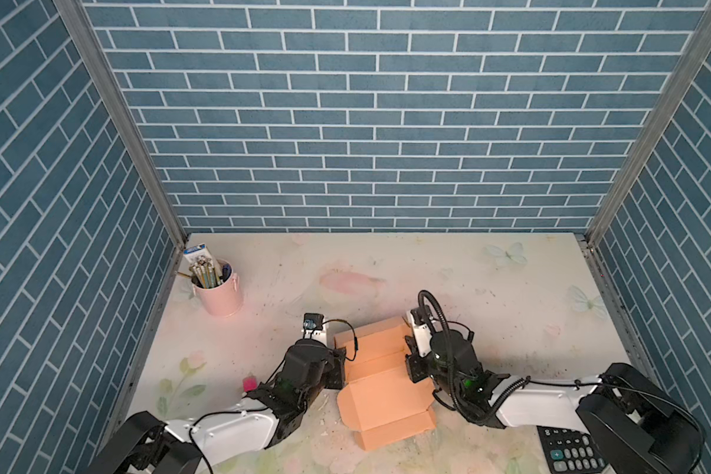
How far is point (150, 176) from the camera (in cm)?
108.1
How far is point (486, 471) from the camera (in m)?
0.838
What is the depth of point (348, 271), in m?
1.157
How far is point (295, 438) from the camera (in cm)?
87.6
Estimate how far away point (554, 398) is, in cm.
55.8
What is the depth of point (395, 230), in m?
1.255
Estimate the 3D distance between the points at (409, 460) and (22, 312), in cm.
72.3
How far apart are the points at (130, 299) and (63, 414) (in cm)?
31.1
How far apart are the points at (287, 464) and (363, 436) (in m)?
0.158
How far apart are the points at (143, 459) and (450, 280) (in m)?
0.833
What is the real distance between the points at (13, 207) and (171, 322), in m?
0.457
